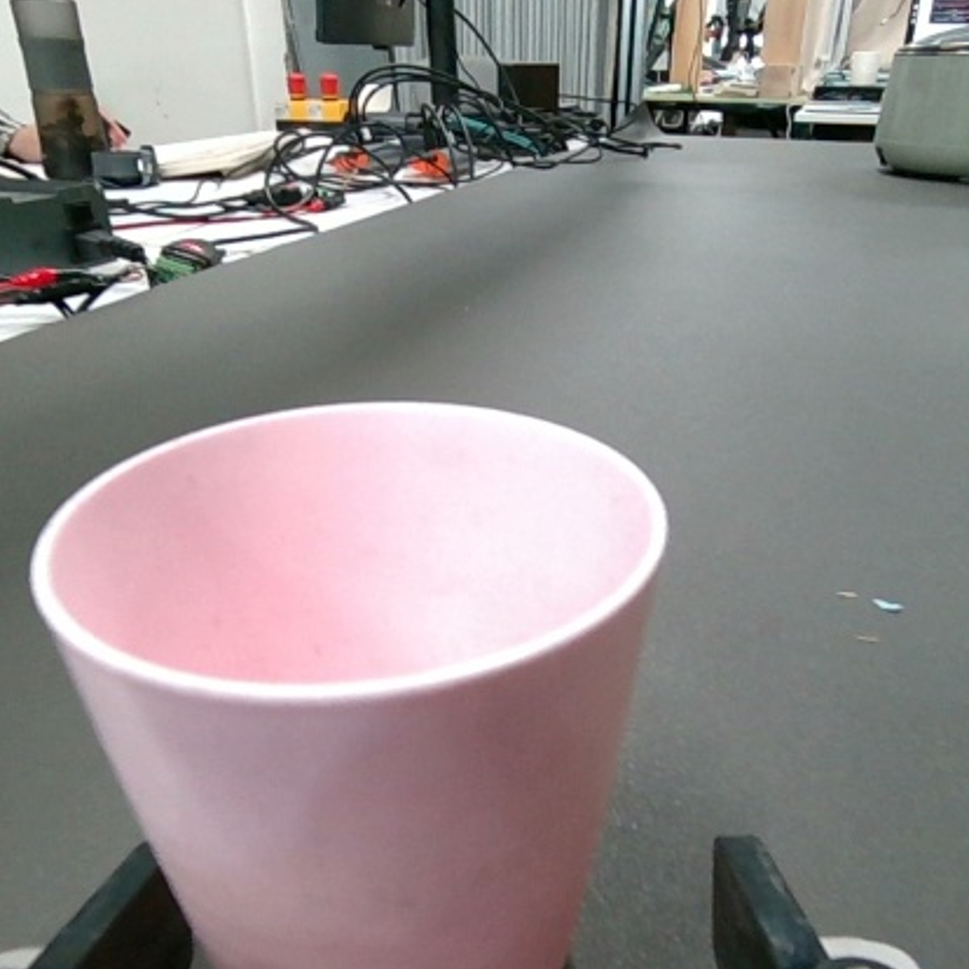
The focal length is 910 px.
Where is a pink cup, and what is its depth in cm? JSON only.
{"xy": [347, 628], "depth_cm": 15.2}
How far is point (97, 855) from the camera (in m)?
0.17
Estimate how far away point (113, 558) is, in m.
0.12
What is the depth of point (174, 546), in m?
0.13
